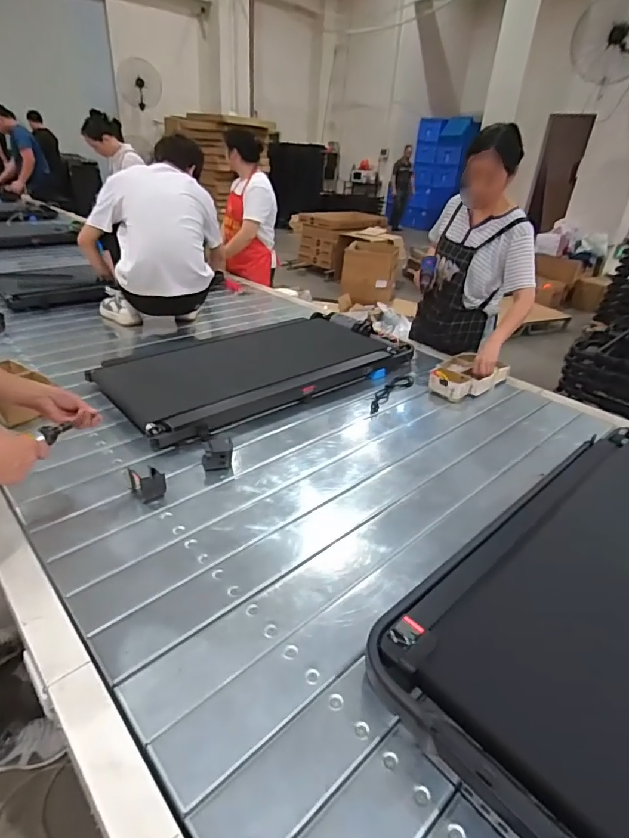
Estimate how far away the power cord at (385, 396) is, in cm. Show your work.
Opposite edges: (369, 412), (414, 377)
Physical size ≈ 19.2 cm
Size in the image = sqrt((414 - 369)^2 + (412 - 377)^2) = 57 px
Focal length ≈ 460 px
Depth = focal length * physical size / size in the image = 460 * 19.2 / 57 = 154.9 cm
